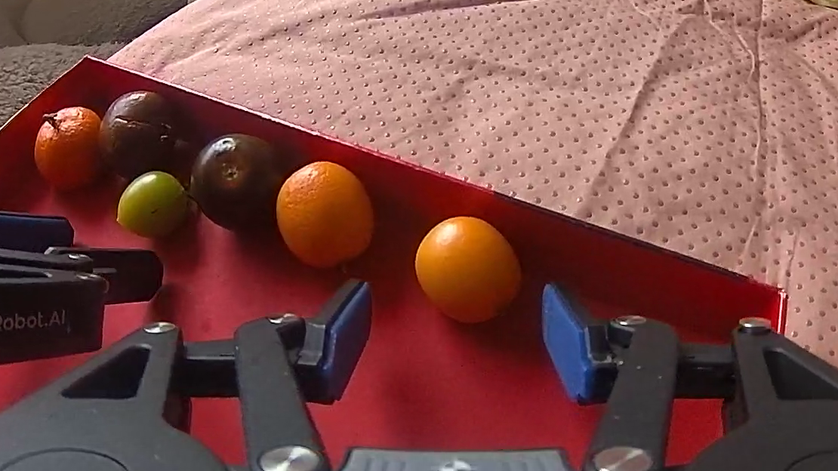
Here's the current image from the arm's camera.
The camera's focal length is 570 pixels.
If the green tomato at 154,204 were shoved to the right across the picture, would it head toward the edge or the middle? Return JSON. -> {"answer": "the middle"}
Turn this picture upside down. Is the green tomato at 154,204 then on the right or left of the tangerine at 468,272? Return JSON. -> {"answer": "right"}
